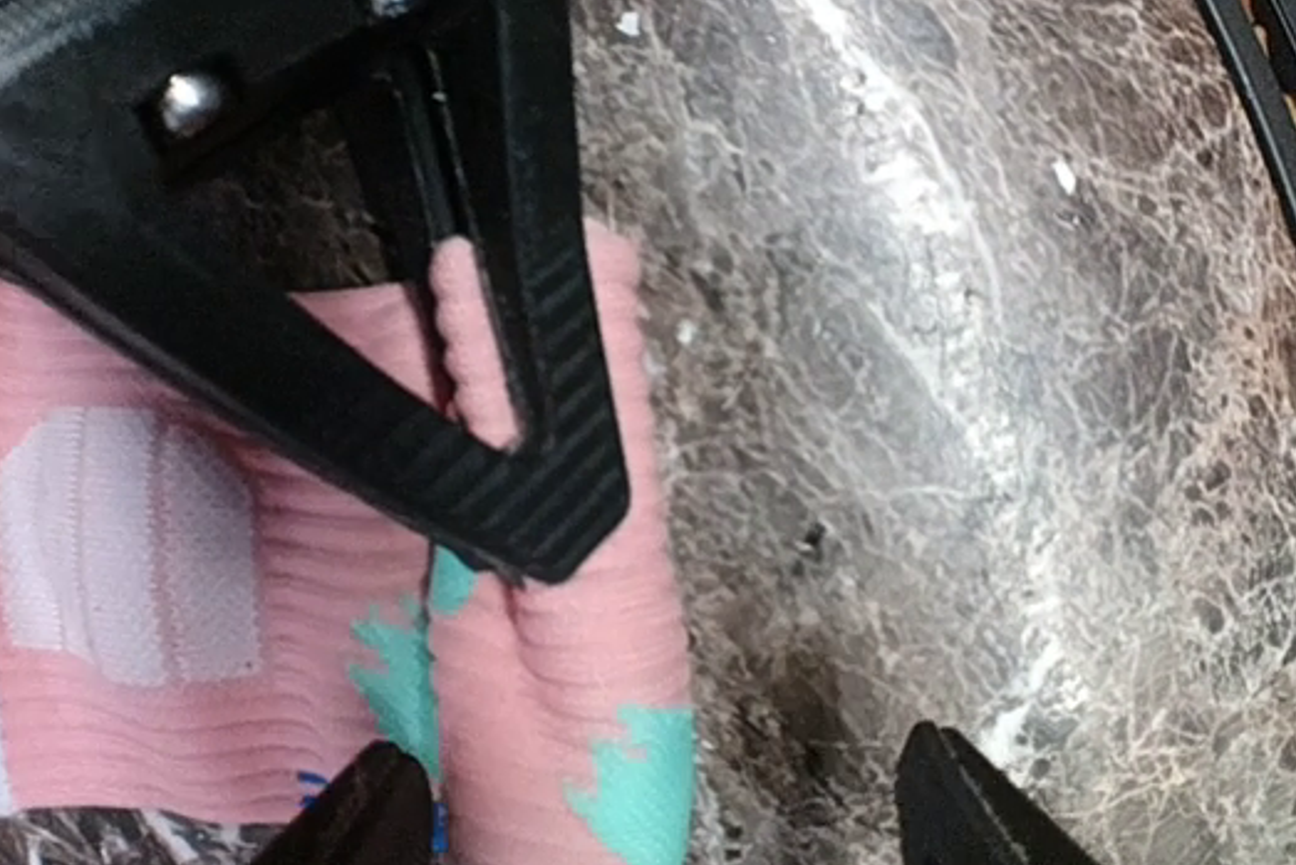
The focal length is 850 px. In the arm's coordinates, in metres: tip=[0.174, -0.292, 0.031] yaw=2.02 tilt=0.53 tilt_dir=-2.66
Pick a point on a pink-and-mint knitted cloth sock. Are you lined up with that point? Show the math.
Pink-and-mint knitted cloth sock: pixel (135, 613)
Where the gripper would land: (666, 775)
Gap right in the image: about -0.075 m
Gap up in the image: about 0.016 m
Image right, in the arm's axes = (cos(yaw), sin(yaw)) = (cos(2.02), sin(2.02)) = (-0.434, 0.901)
Image up, in the arm's axes = (-sin(yaw), cos(yaw)) = (-0.901, -0.434)
Move = gap right * image right + gap up * image up = -0.075 * (-0.434, 0.901) + 0.016 * (-0.901, -0.434) = (0.018, -0.075) m
Goal = tip + move = (0.174, -0.292) + (0.018, -0.075) = (0.192, -0.367) m
Length of the move = sqrt(0.018^2 + (-0.075)^2) = 0.077 m
Lined up (within 0.02 m)? 0.077 >= 0.02, so no
